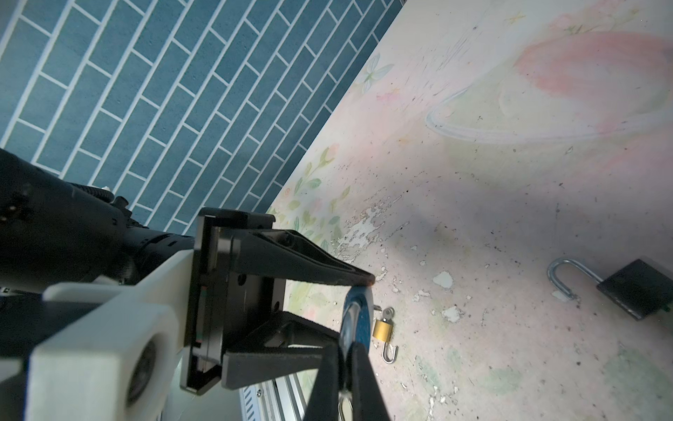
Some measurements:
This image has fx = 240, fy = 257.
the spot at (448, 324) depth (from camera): 25.1 cm
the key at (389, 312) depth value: 29.9 cm
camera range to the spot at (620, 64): 23.9 cm
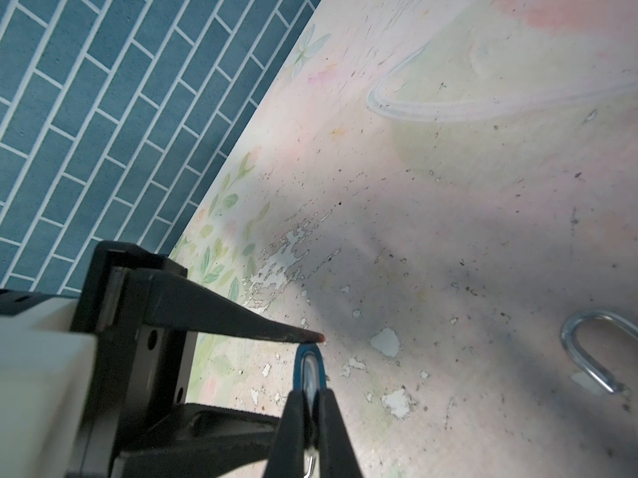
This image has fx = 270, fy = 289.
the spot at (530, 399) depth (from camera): 13.3 cm
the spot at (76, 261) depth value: 53.7 cm
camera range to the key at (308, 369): 10.7 cm
